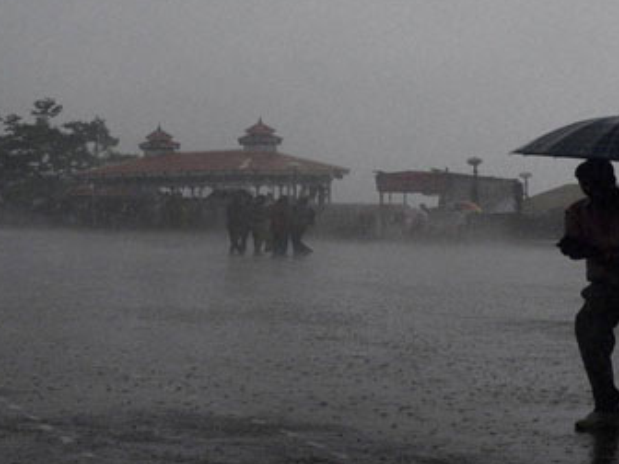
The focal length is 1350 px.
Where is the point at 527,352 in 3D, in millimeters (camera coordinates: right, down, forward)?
(1841, 1019, 11524)

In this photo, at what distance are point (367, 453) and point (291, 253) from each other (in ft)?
99.7

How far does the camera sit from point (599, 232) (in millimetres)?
7432

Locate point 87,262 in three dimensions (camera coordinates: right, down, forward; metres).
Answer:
(-4.78, 0.66, 28.82)

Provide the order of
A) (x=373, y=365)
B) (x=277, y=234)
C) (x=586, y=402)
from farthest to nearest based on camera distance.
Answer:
(x=277, y=234), (x=373, y=365), (x=586, y=402)

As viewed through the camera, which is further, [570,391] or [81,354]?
[81,354]

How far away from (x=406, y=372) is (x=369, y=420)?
7.63 ft

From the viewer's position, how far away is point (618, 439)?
7.22 metres

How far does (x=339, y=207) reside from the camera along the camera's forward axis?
194 feet

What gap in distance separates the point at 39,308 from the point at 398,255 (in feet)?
70.3

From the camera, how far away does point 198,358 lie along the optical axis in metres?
10.6

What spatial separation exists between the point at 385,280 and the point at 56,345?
1211cm

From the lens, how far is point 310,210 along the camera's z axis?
1373 inches

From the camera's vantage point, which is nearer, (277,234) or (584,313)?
(584,313)

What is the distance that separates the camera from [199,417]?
7.61m

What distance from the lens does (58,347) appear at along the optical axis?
11.2m

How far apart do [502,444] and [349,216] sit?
4764 cm

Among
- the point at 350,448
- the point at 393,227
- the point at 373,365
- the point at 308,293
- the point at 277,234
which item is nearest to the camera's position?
the point at 350,448

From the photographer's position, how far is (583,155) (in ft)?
24.7

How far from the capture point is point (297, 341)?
1201 cm

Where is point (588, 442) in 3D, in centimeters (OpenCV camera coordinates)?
(144, 109, 706)

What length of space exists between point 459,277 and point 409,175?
32.6 m

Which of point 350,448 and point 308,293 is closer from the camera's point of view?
point 350,448
